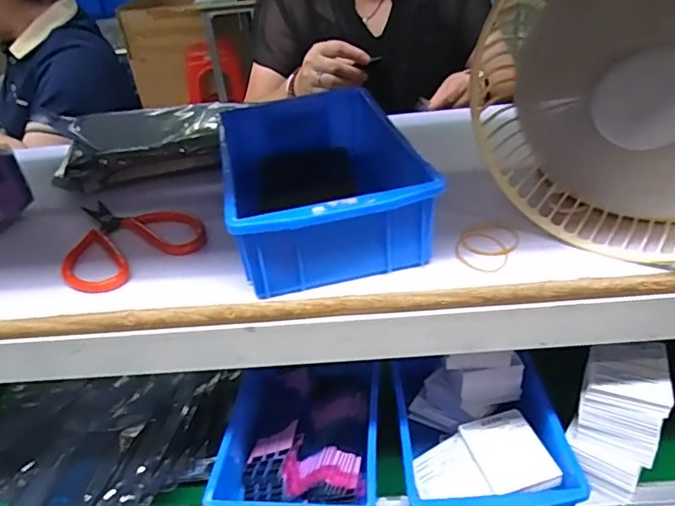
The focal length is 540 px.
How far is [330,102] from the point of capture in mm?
467

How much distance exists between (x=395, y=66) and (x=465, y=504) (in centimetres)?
73.2

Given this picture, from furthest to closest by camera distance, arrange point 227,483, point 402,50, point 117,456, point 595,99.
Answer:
point 402,50 > point 117,456 > point 227,483 > point 595,99

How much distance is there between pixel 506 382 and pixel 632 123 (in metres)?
0.261

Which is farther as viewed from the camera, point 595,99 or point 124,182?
point 124,182

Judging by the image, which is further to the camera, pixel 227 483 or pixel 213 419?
pixel 213 419

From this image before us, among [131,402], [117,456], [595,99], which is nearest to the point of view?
[595,99]

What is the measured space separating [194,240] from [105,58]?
84.5cm

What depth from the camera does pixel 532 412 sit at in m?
0.469

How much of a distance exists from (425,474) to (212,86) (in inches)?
101.08

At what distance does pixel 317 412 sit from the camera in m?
0.512

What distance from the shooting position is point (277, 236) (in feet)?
1.020

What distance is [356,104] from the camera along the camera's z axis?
464mm

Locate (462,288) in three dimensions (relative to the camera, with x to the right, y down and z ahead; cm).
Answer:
(7.8, 2.2, 33.5)

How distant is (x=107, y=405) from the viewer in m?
0.550

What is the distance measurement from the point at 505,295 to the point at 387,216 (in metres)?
0.092

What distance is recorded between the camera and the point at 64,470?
489 millimetres

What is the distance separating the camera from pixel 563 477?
42.0 cm

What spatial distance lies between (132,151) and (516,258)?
0.346m

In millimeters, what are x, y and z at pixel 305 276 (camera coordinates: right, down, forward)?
(-20, 15, 339)

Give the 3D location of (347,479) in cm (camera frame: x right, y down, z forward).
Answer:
(0.9, 19.3, 45.7)

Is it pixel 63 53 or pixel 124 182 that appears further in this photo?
pixel 63 53

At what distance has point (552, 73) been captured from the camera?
13.68 inches
